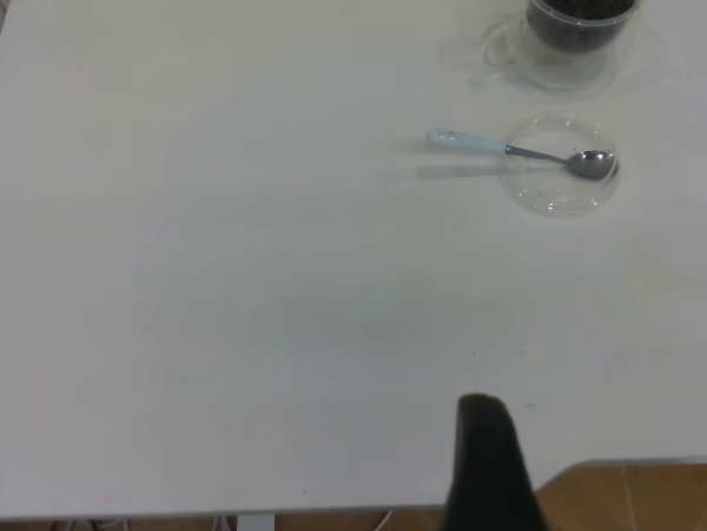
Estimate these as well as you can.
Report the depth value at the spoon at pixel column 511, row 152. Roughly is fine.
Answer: 56 centimeters
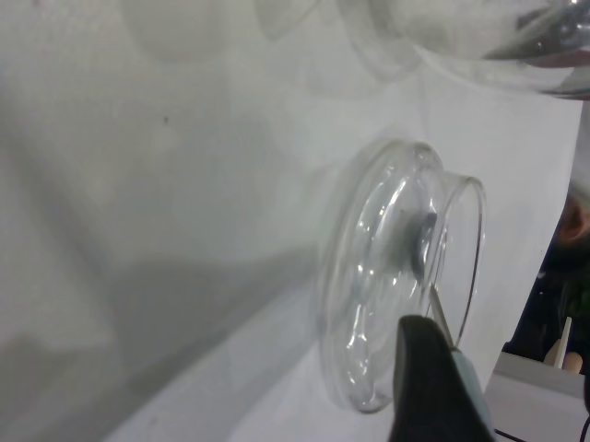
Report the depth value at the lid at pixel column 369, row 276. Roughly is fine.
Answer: 18 centimeters
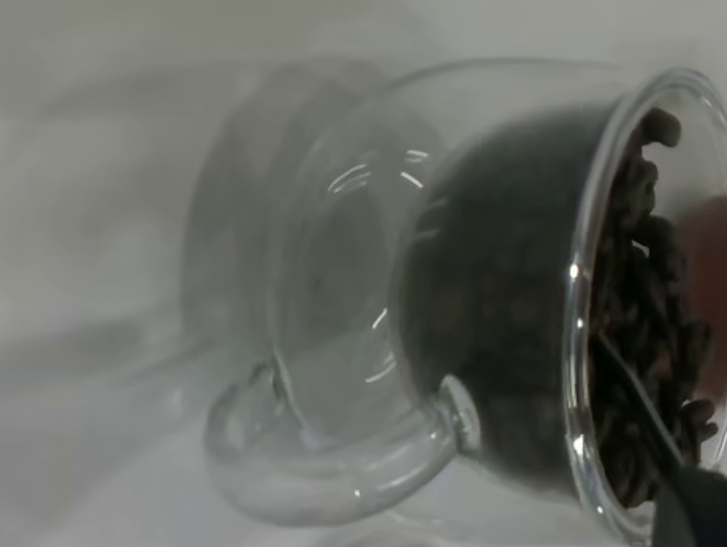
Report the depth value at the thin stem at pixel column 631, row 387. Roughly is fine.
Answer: 17 centimeters
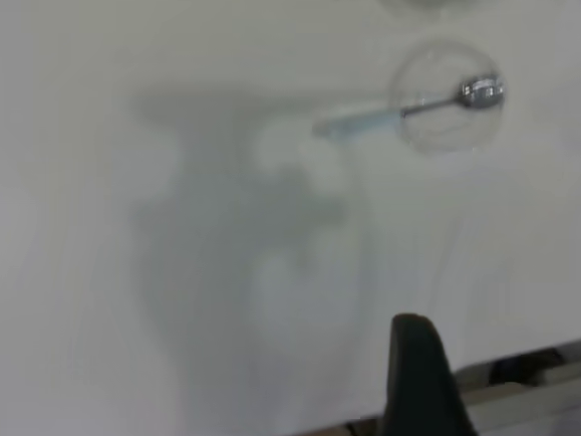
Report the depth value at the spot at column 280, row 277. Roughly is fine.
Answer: 49 centimeters
